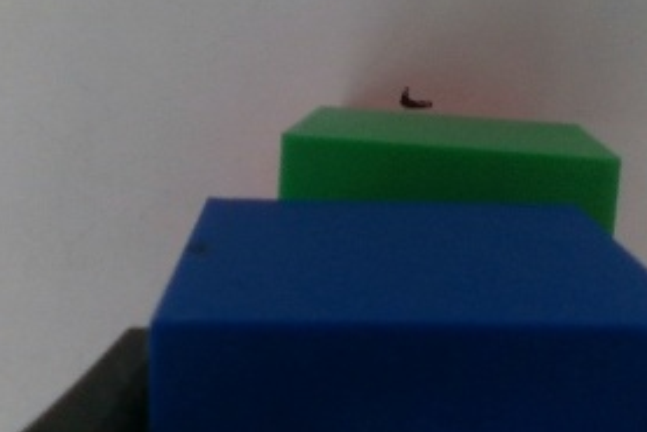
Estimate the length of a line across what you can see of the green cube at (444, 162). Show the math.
Actual size ≈ 5.3 cm
Edge pixels: (283, 146), (618, 180)
Apparent size = √((618 - 283)² + (180 - 146)²) = 337 px
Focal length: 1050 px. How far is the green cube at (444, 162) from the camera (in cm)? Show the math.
Distance = focal length × actual size / apparent size = 1050 × 5.3 / 337 = 16.5 cm
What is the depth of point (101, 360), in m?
0.108
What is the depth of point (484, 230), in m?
0.137
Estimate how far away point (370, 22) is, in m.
0.247
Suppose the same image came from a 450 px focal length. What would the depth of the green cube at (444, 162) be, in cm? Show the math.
Distance = focal length × actual size / apparent size = 450 × 5.3 / 337 = 7.1 cm
